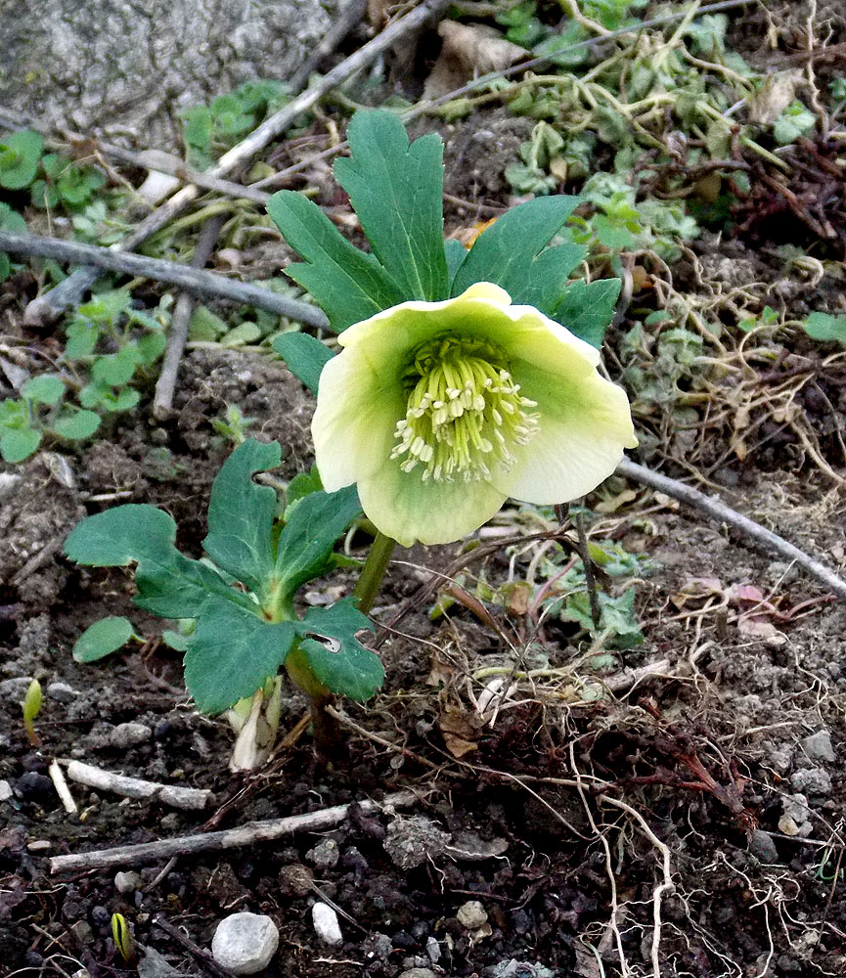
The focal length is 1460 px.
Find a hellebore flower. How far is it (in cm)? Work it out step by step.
Pixel: (465, 414)
Opposite edges: (312, 425), (626, 402)
Apparent size = sqrt((626 - 312)**2 + (425 - 402)**2) = 315 px
Physical size ~ 6.4 cm
Distance from the camera = focal length * physical size / apparent size = 1460 * 6.4 / 315 = 29.7 cm
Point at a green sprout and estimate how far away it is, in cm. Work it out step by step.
Pixel: (31, 711)
Opposite edges: (32, 745), (33, 679)
Apparent size = sqrt((33 - 32)**2 + (745 - 679)**2) = 66 px
Physical size ~ 1.6 cm
Distance from the camera = focal length * physical size / apparent size = 1460 * 1.6 / 66 = 35.4 cm
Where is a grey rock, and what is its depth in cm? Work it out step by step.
Pixel: (414, 841)
Opposite edges: (384, 847), (448, 835)
Apparent size = sqrt((448 - 384)**2 + (847 - 835)**2) = 65 px
Physical size ~ 1.4 cm
Distance from the camera = focal length * physical size / apparent size = 1460 * 1.4 / 65 = 31.4 cm
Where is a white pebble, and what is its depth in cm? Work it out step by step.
Pixel: (244, 943)
Opposite edges: (214, 956), (277, 928)
Apparent size = sqrt((277 - 214)**2 + (956 - 928)**2) = 69 px
Physical size ~ 1.4 cm
Distance from the camera = focal length * physical size / apparent size = 1460 * 1.4 / 69 = 29.6 cm
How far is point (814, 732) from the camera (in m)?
0.344
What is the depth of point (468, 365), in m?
0.297
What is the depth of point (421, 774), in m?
0.339
